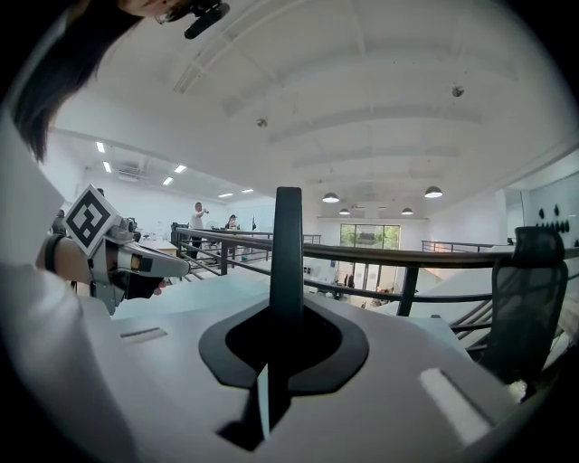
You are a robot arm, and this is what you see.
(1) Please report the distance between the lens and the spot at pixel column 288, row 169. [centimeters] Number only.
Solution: 457.2
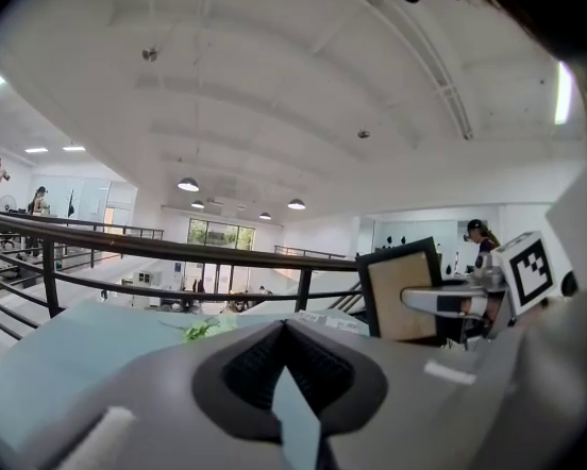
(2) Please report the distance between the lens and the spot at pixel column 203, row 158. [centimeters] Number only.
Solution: 409.9
